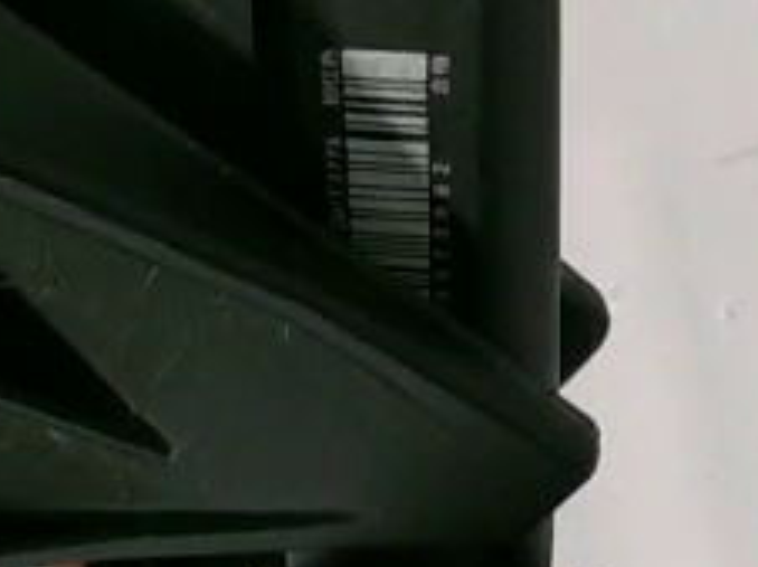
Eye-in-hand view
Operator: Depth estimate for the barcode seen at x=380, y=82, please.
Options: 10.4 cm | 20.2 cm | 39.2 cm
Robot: 10.4 cm
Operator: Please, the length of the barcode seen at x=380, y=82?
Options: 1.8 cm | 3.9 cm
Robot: 1.8 cm
